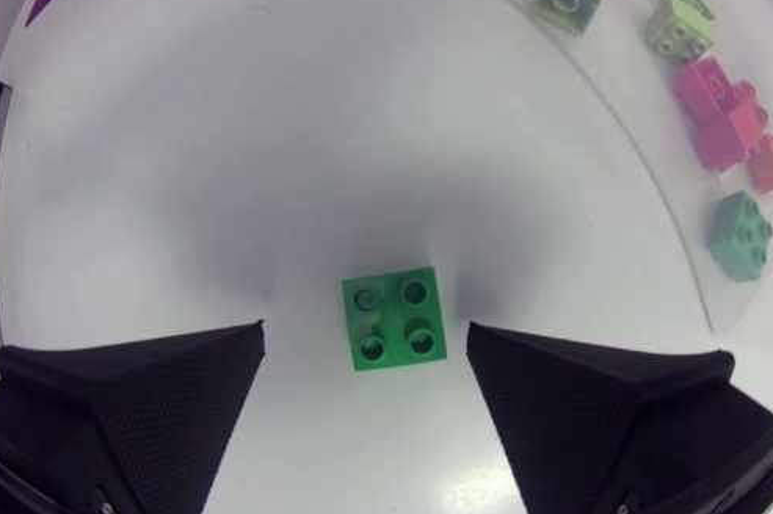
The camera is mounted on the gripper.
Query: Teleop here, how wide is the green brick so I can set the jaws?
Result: 0.03 meters
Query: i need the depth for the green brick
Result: 0.11 meters
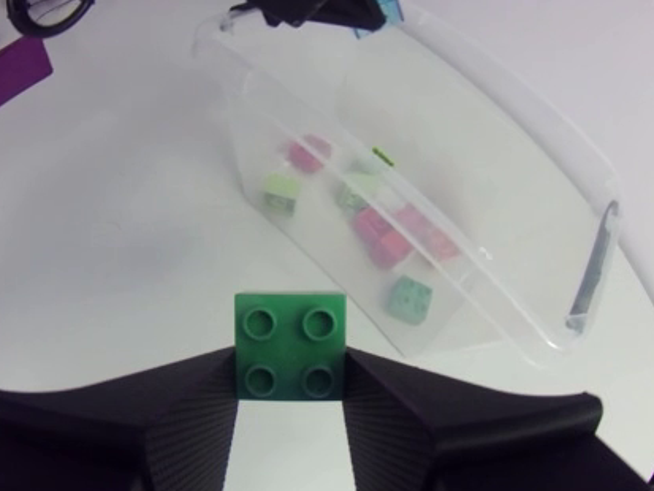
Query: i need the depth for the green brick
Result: 0.10 meters
